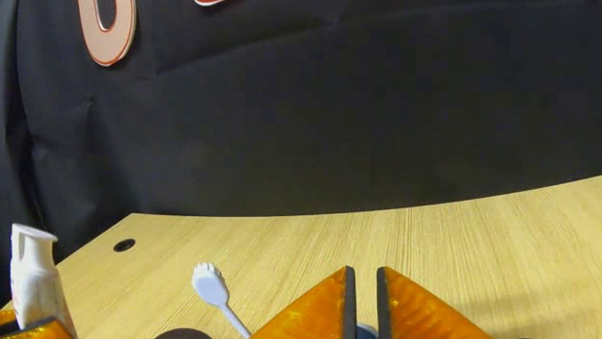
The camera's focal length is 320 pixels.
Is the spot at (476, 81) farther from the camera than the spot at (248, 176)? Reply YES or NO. NO
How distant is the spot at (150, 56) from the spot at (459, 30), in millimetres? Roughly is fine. Estimated: 447mm.
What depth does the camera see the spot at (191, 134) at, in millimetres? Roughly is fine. It's about 481mm away.
